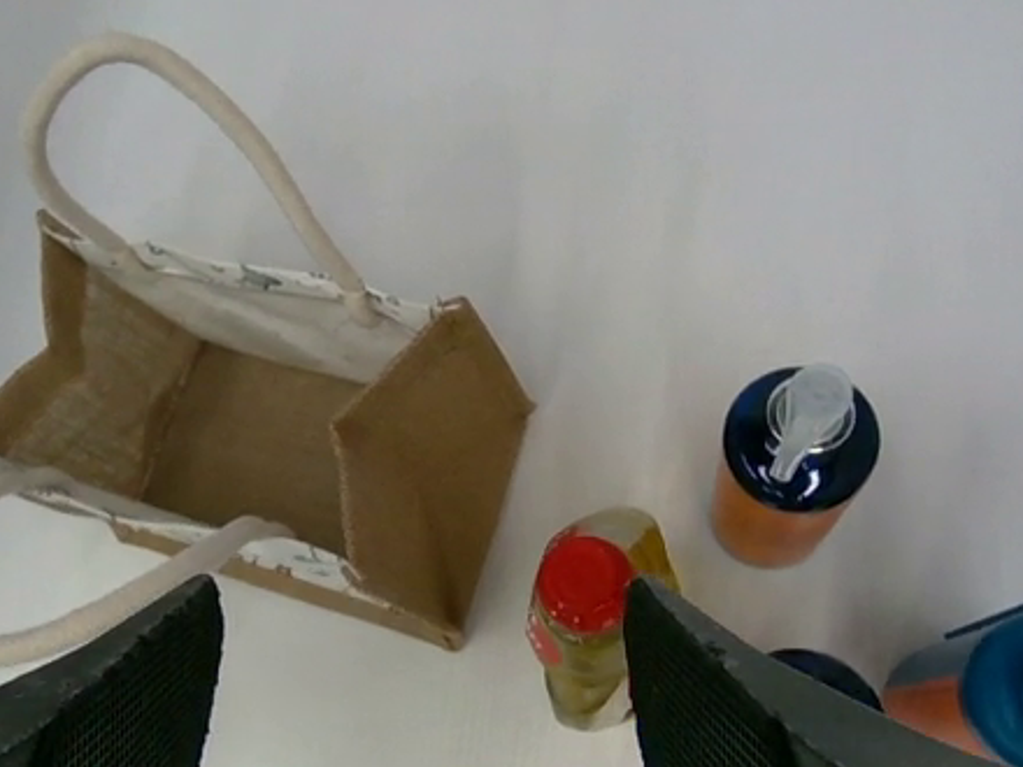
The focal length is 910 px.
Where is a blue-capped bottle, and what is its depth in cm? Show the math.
Pixel: (800, 440)
Opposite edges: (724, 455), (869, 477)
Size in pixels = sqrt((869 - 724)^2 + (477 - 455)^2) = 147 px
Real size ≈ 5.1 cm
Depth = focal length * real size / size in pixels = 910 * 5.1 / 147 = 31.6 cm
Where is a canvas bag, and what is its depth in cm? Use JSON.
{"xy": [196, 433], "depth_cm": 53.7}
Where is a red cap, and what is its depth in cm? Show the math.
Pixel: (584, 575)
Opposite edges: (569, 629), (597, 538)
Size in pixels = sqrt((597 - 569)^2 + (629 - 538)^2) = 95 px
Real size ≈ 2.9 cm
Depth = focal length * real size / size in pixels = 910 * 2.9 / 95 = 27.8 cm
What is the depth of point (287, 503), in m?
0.523
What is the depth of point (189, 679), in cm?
12.9
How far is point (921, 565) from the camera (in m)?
0.436
